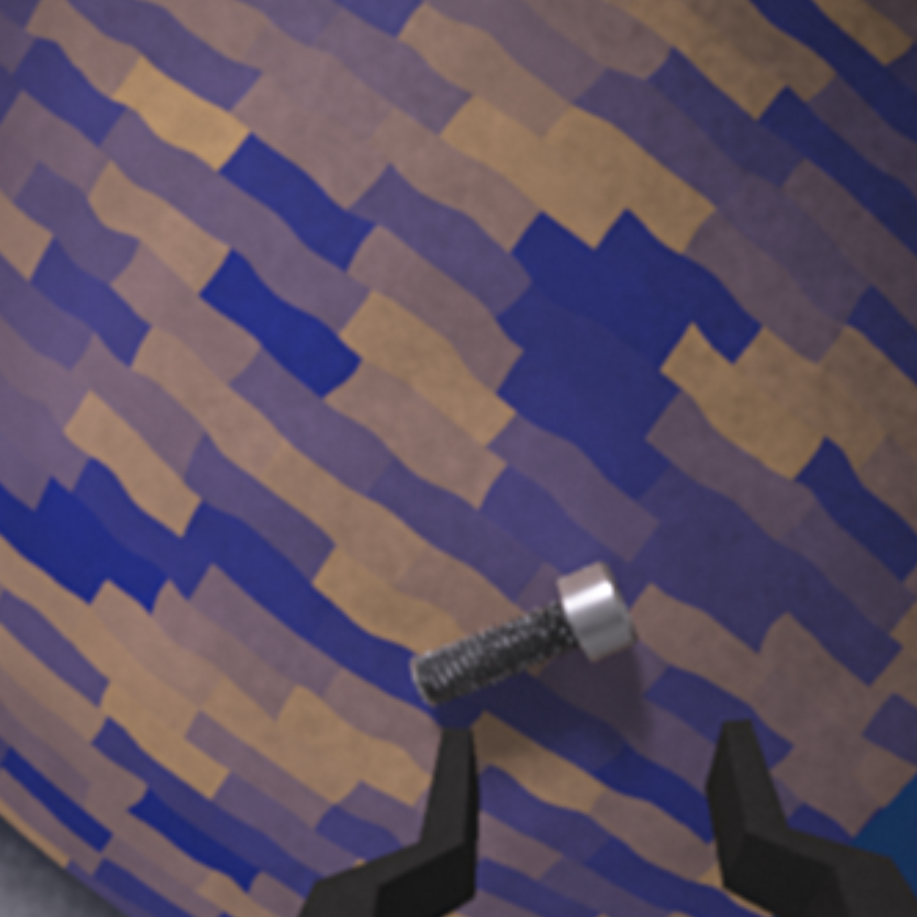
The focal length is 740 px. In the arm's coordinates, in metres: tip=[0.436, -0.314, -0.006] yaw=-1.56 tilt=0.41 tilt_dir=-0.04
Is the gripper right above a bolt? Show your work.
Bolt: at (532, 637)
Spot straight below the gripper: (574, 638)
Error right in the image ≈ -0.011 m
Error up in the image ≈ 0.002 m
Image right, in the arm's axes = (cos(yaw), sin(yaw)) = (cos(-1.56), sin(-1.56)) = (0.011, -1.000)
Image up, in the arm's axes = (-sin(yaw), cos(yaw)) = (1.000, 0.011)
Move = error right × image right + error up × image up = -0.011 × (0.011, -1.000) + 0.002 × (1.000, 0.011) = (0.002, 0.011) m
Target = tip + move = (0.436, -0.314) + (0.002, 0.011) = (0.438, -0.303) m
Length of the move = √(0.002² + 0.011²) = 0.011 m
Lined up (within 0.02 m)? 0.011 < 0.02, so yes
